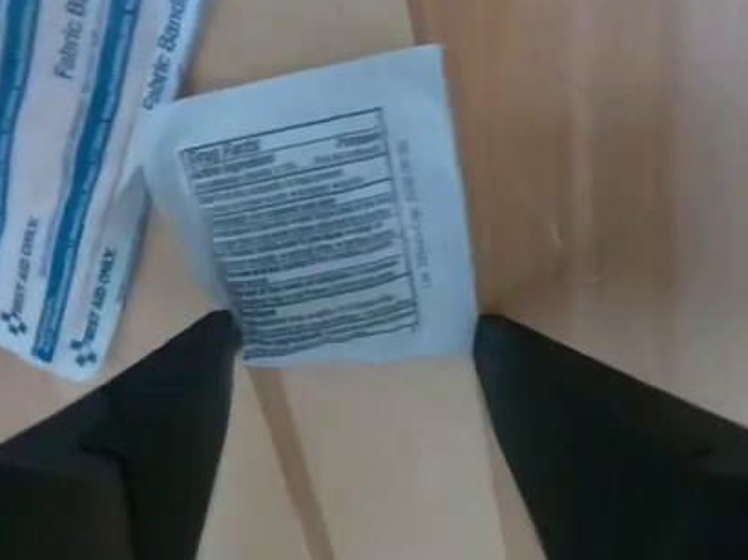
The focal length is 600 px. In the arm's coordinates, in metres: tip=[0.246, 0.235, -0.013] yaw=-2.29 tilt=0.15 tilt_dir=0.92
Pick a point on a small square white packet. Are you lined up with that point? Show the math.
Small square white packet: pixel (320, 216)
Spot straight below the gripper: (359, 334)
Offset right in the picture ≈ -0.007 m
Offset up in the picture ≈ 0.026 m
Picture right, in the arm's axes = (cos(yaw), sin(yaw)) = (cos(-2.29), sin(-2.29)) = (-0.659, -0.752)
Picture up, in the arm's axes = (-sin(yaw), cos(yaw)) = (0.752, -0.659)
Move = offset right × picture right + offset up × picture up = -0.007 × (-0.659, -0.752) + 0.026 × (0.752, -0.659) = (0.024, -0.012) m
New position = tip + move = (0.246, 0.235) + (0.024, -0.012) = (0.270, 0.223) m
Distance to move = √(0.024² + (-0.012)²) = 0.027 m
Lined up (within 0.02 m)? 0.027 ≥ 0.02, so no
